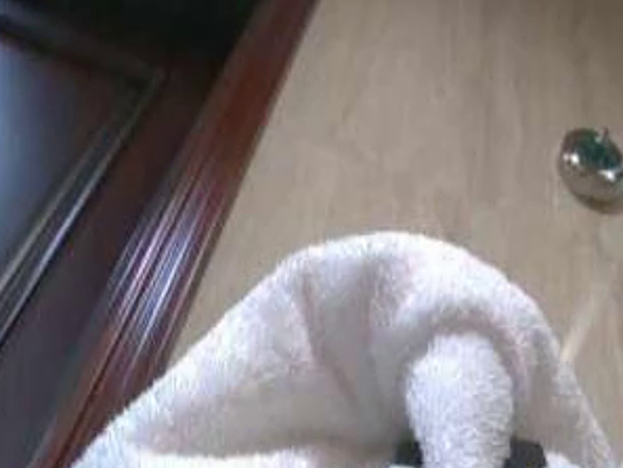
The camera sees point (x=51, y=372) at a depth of 0.735 meters.
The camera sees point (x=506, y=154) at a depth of 0.864 meters.
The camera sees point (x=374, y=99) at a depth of 0.891 meters.
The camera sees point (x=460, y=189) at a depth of 0.811 meters.
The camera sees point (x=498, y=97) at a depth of 0.936 meters.
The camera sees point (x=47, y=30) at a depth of 1.079 meters.
